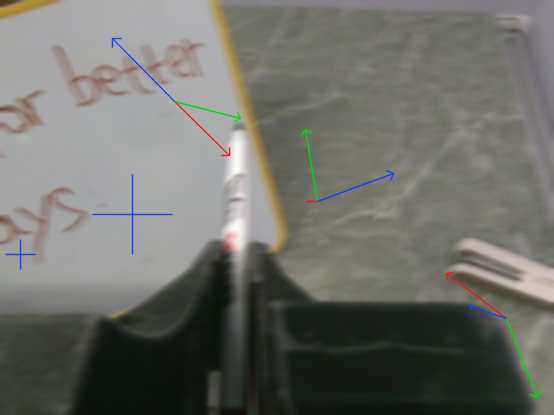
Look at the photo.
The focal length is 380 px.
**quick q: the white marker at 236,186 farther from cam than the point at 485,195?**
No

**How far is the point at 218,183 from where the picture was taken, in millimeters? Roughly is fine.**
I'd estimate 351 millimetres.

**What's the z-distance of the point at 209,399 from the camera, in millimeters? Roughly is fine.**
It's about 94 millimetres away.

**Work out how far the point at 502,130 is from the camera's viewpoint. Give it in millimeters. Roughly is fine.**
About 511 millimetres from the camera.

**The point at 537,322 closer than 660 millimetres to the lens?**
Yes

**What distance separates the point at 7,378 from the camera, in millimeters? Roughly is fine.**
Its depth is about 30 millimetres.

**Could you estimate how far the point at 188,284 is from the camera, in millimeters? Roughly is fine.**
Its depth is about 102 millimetres.

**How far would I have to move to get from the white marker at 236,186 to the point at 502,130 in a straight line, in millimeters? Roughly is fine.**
About 482 millimetres.

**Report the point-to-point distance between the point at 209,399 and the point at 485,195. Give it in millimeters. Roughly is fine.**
Approximately 461 millimetres.

